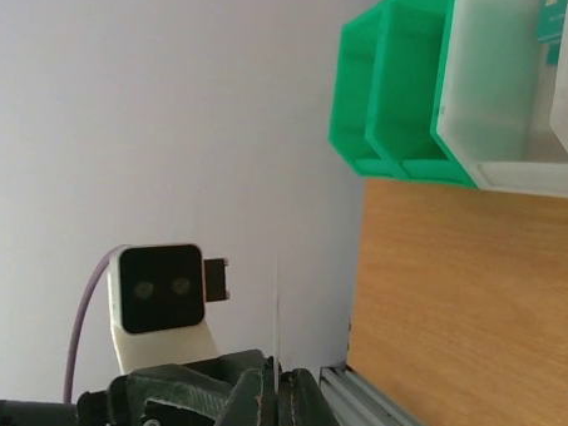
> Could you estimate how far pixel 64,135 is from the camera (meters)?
Maybe 0.642 m.
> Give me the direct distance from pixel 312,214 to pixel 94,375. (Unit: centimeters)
It's about 37.7 cm.
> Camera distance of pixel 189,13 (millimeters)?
It's roughly 683 mm from the lens.
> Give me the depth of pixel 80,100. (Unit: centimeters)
Estimated at 64.6 cm.
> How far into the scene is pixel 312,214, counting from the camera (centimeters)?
74.3 cm from the camera.
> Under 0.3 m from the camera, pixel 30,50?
No
